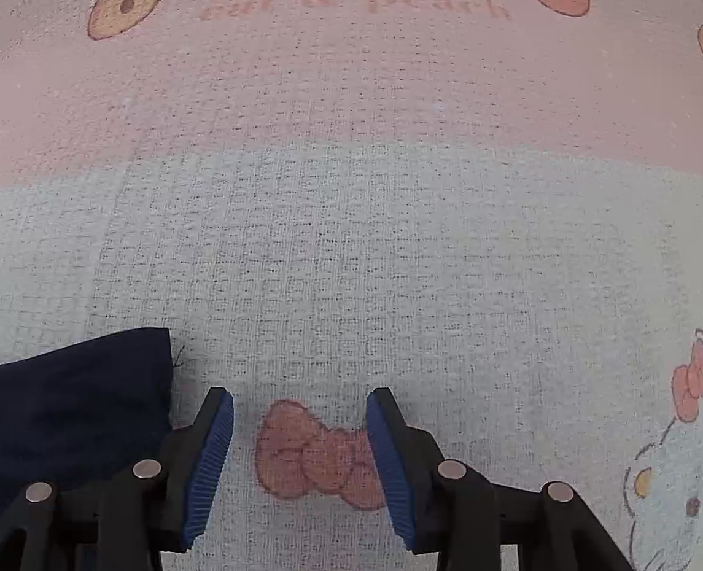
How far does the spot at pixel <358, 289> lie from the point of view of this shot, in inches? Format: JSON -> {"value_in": 5.8}
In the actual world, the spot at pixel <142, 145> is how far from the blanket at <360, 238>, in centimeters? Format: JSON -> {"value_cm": 12.6}
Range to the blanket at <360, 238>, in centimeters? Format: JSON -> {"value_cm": 15.3}
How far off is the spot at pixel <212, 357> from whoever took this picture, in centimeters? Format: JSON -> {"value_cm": 13.2}
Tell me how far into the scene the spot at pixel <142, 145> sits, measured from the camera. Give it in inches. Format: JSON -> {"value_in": 6.6}
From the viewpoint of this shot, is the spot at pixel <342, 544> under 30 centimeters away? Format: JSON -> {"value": true}
